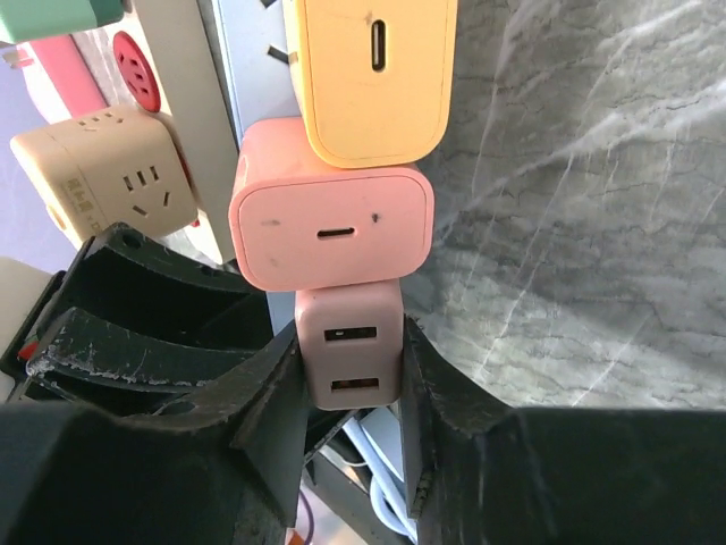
[request] Figure out the depth difference between the spot at pixel 406,286 and the closer spot at pixel 287,207
1: 10.4 centimetres 2: 3.6 centimetres 3: 6.1 centimetres 4: 17.7 centimetres
[reply] 1
[request] Checking: how far is the spot at pixel 597,424 from my camera right now?
1: 3.2 centimetres 2: 6.3 centimetres
[reply] 1
[request] Out of the spot at pixel 449,271 and the spot at pixel 365,211, which one is the farther away?
1: the spot at pixel 365,211 2: the spot at pixel 449,271
[reply] 2
[request] Could you estimate how far the spot at pixel 331,90 is from the camera?
1: 15.9 centimetres 2: 8.1 centimetres
[reply] 2
[request] How far does the spot at pixel 537,362 lie from the point of view of this shot?
1: 16.1 centimetres 2: 28.6 centimetres
[reply] 1
[request] Report the point-to-point distance between the spot at pixel 449,271 and the spot at pixel 331,90.
1: 2.2 centimetres 2: 4.8 centimetres 3: 10.2 centimetres 4: 1.0 centimetres
[reply] 3
[request] What's the distance between the spot at pixel 597,424 and the spot at pixel 365,211?
1: 7.0 centimetres 2: 3.6 centimetres 3: 1.8 centimetres
[reply] 1
